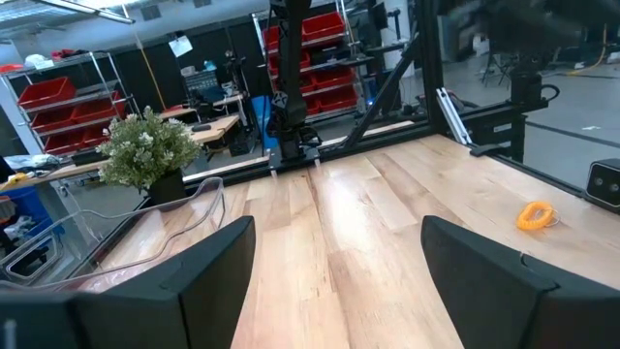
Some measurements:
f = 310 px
Sideways distance, fingertips to the orange spring keychain near (x=530, y=222)?
(1) 9.9 in right
(2) 9.9 in left

1

The orange spring keychain near (x=530, y=222): still ahead of the fingertips after they advance 19 in in the direction they face?
(1) Yes
(2) No

2

